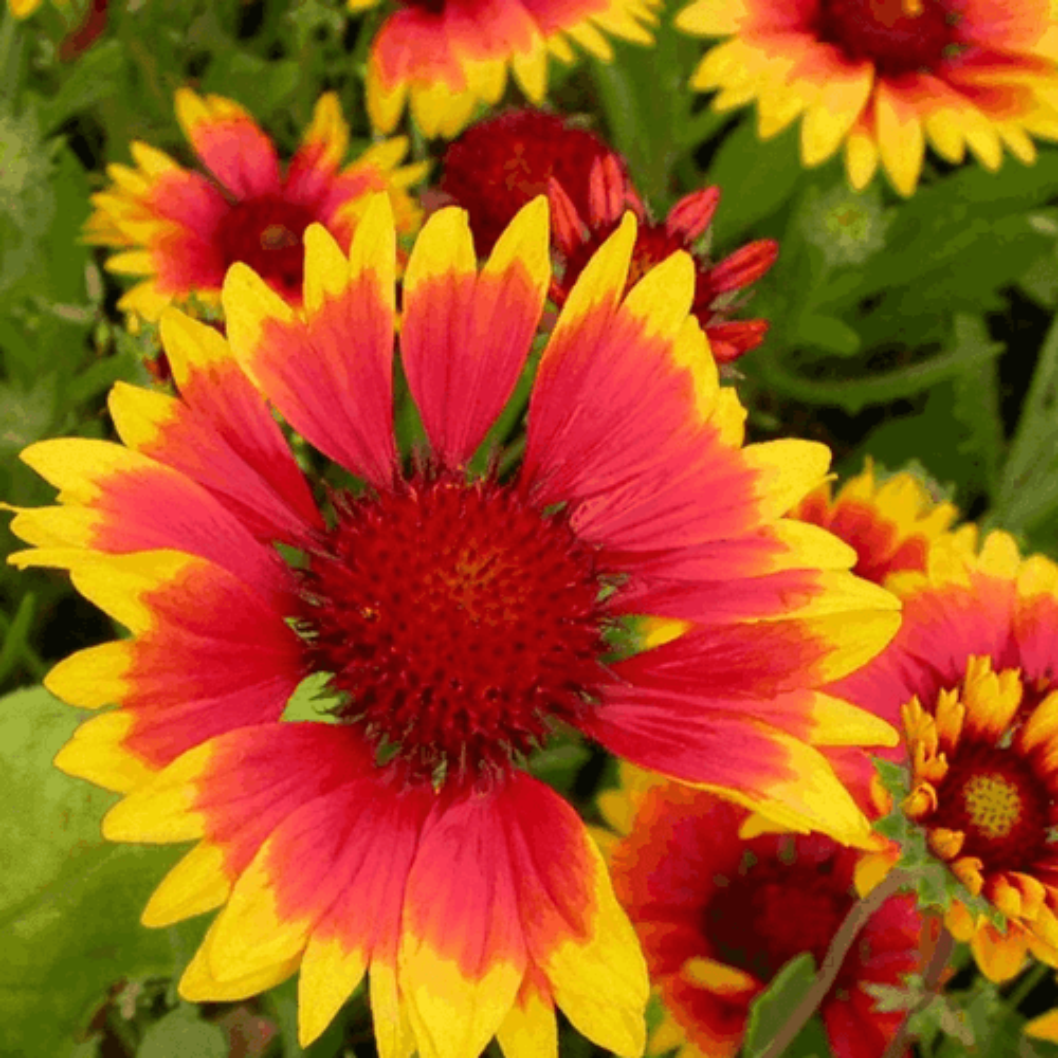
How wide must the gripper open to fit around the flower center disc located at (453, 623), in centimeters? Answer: 2.4 cm
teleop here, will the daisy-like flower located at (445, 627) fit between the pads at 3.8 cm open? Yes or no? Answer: No
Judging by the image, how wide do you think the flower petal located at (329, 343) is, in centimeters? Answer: 1.4 cm
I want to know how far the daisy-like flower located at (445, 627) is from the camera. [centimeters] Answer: 17.9 cm
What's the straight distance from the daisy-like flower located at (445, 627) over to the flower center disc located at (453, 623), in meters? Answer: 0.001 m
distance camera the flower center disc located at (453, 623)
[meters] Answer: 0.180 m
